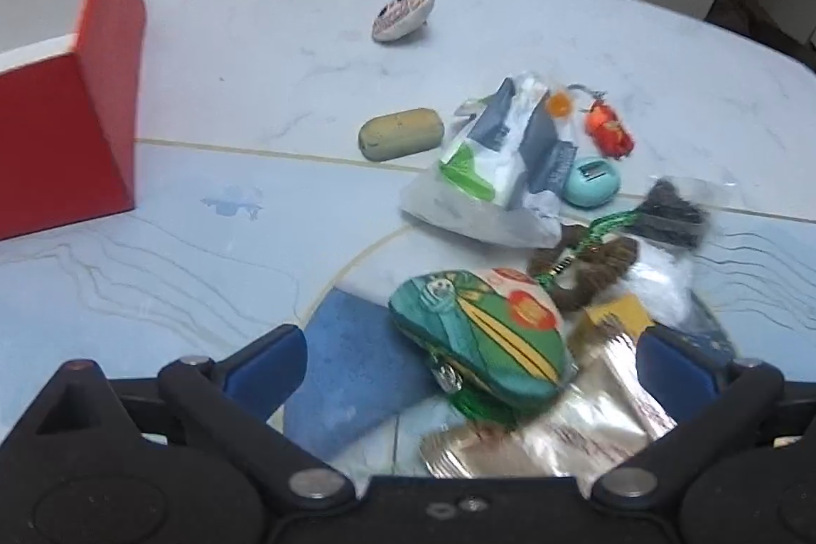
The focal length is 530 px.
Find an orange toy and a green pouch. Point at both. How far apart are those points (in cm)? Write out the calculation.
Orange toy: at (608, 129), depth: about 36.2 cm
Green pouch: at (484, 338), depth: about 21.1 cm
Gap across the image: about 14.1 cm
Depth gap = 36.2 - 21.1 = 15.1 cm
Total distance = sqrt(gap across the image^2 + depth gap^2) = sqrt(14.1^2 + 15.1^2) = 20.7 cm
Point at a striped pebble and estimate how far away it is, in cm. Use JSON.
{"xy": [402, 15], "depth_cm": 36.9}
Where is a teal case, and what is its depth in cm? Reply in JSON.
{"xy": [591, 182], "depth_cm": 31.7}
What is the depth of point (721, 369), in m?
0.103
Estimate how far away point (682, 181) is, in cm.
33.5
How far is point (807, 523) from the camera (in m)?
0.043
